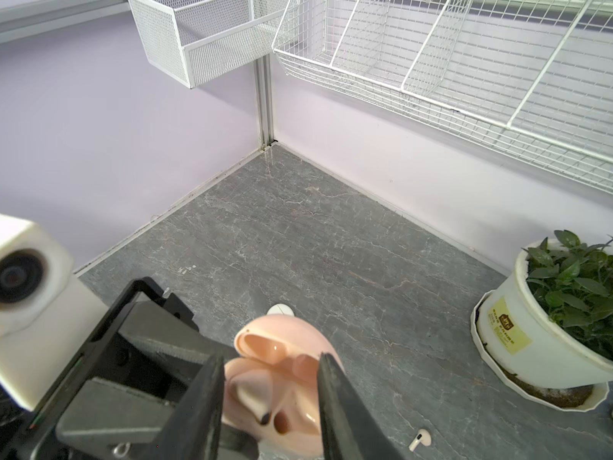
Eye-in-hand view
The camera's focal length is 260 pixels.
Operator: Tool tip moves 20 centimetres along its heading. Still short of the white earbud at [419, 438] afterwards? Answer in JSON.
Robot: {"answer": false}
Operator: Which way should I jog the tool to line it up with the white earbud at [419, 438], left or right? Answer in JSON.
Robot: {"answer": "right"}
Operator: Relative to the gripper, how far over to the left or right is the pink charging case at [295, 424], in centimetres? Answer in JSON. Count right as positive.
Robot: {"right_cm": 1.1}
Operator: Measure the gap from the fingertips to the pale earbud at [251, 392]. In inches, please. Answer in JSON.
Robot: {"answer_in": 0.4}
